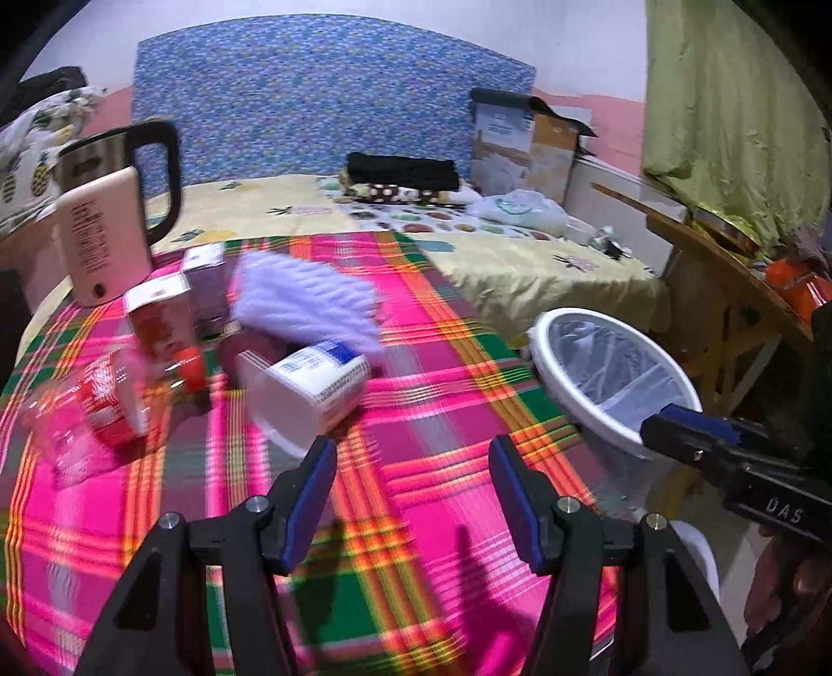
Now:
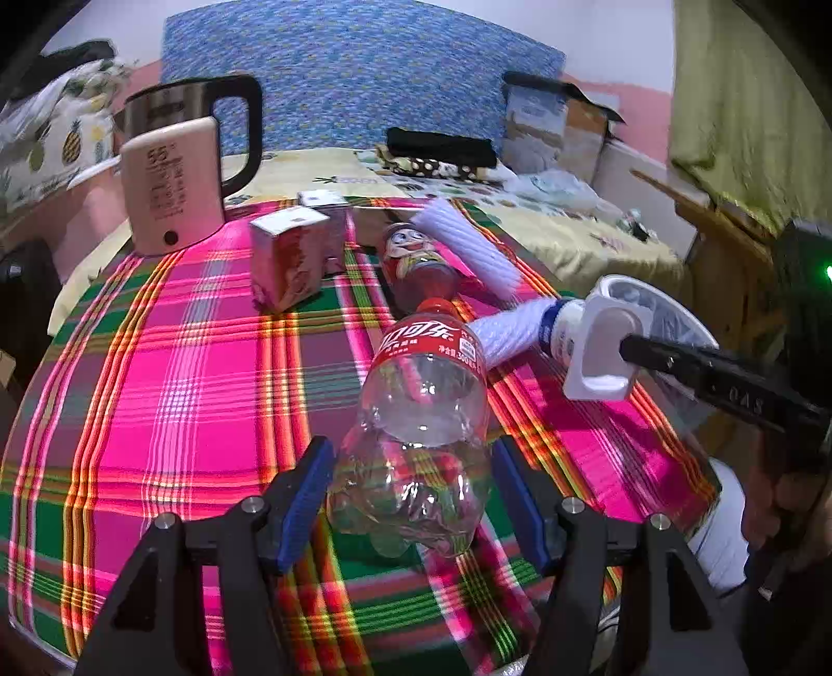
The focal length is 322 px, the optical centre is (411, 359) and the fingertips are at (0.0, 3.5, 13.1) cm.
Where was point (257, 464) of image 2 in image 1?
[120, 530]
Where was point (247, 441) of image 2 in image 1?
[117, 509]
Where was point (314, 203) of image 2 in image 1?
[192, 265]
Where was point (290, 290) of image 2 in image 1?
[161, 360]
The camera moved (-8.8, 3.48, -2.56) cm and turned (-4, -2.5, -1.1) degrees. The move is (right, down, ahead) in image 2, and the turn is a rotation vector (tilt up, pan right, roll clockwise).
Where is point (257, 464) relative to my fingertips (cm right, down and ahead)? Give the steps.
Match in image 1: (120, 530)
Lens distortion: too large to triangulate
Estimated depth ≈ 14.7 cm
Right of the camera ≈ -8.0 cm
Down from the camera ≈ 5.4 cm
From the fingertips = (right, down, depth) - fingertips = (-8.0, 5.4, 14.7) - (0.0, 3.5, 13.1) = (-8.0, 1.9, 1.6) cm
If I closed now, would that point be between the fingertips? no
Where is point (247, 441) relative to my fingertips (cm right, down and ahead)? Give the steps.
Match in image 1: (117, 509)
Lens distortion: too large to triangulate
Estimated depth ≈ 15.6 cm
Right of the camera ≈ -9.0 cm
Down from the camera ≈ 4.5 cm
From the fingertips = (right, down, depth) - fingertips = (-9.0, 4.5, 15.6) - (0.0, 3.5, 13.1) = (-9.0, 1.0, 2.5) cm
If I closed now, would that point be between the fingertips? no
